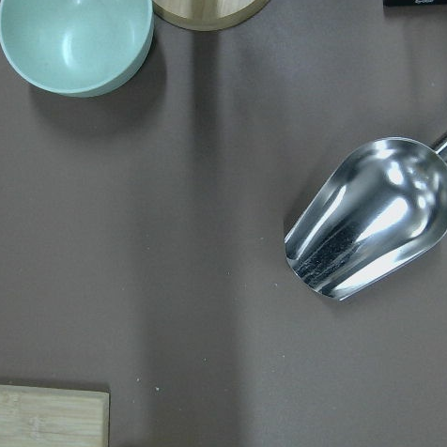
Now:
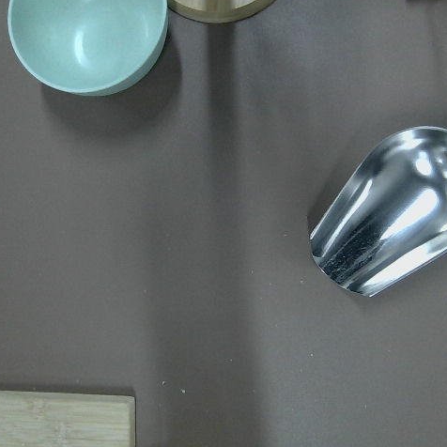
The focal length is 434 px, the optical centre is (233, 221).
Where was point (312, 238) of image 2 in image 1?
[286, 241]
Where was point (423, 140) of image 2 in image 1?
[395, 150]
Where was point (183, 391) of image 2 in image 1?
[158, 388]
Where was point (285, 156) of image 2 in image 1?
[263, 161]
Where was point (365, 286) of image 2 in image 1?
[336, 290]
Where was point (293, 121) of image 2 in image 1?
[273, 128]
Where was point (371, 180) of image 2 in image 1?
[345, 187]
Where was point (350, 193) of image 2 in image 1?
[324, 199]
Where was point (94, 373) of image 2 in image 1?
[70, 368]
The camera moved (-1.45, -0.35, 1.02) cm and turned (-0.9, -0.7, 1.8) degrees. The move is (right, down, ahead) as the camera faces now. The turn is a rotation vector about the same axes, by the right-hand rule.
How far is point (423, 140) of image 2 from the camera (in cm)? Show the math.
Match in image 1: (395, 150)
Lens distortion: small
Without the rotation = (395, 150) rotated by (0.9, 0.7, -1.8) degrees = (399, 137)
Shift in x = 399 - 423 = -24 px
Pixels from centre = 399 - 233 = 166 px
Depth = (focal length * move right - pixels from centre * move ahead) / shift = (434 * (-1.45) - 166 * 1.02) / (-24) = (-629.3 - 169.32) / (-24) = -798.62 / (-24) = 33.3 cm
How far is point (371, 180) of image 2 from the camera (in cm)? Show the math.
Match in image 1: (345, 187)
Lens distortion: small
Without the rotation = (345, 187) rotated by (0.9, 0.7, -1.8) degrees = (350, 176)
Shift in x = 350 - 371 = -21 px
Pixels from centre = 350 - 233 = 117 px
Depth = (focal length * move right - pixels from centre * move ahead) / shift = (434 * (-1.45) - 117 * 1.02) / (-21) = (-629.3 - 119.34) / (-21) = -748.64 / (-21) = 35.6 cm
